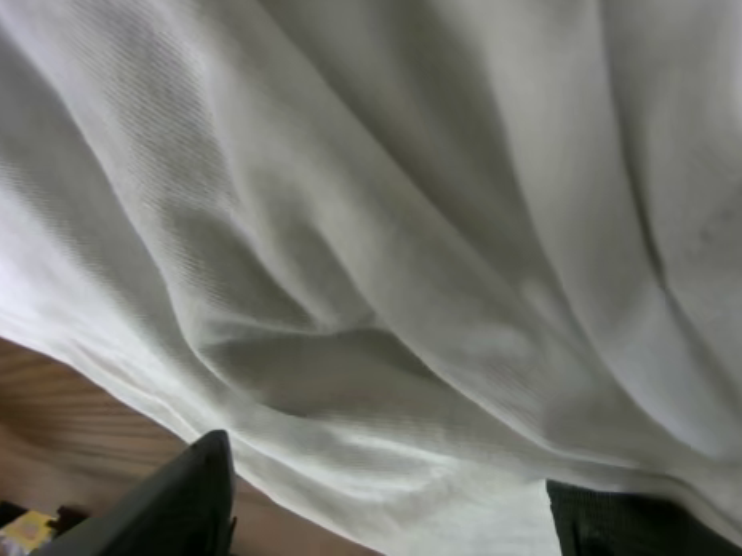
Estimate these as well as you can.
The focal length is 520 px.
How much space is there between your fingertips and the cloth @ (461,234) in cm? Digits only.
4.7

